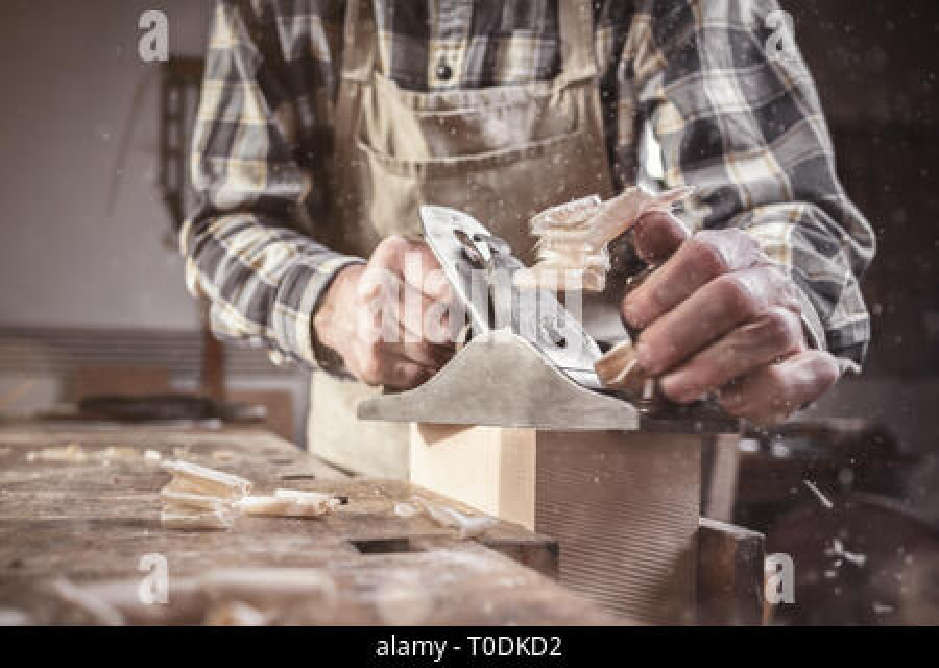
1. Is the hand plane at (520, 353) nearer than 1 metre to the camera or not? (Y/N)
Y
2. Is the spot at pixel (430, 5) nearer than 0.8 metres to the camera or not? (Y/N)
N
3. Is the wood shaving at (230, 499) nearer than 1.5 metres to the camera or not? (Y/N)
Y
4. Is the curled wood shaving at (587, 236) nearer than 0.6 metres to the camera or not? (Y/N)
N
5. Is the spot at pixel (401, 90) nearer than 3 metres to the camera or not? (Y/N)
Y
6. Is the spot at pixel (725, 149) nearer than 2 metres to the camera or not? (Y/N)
Y
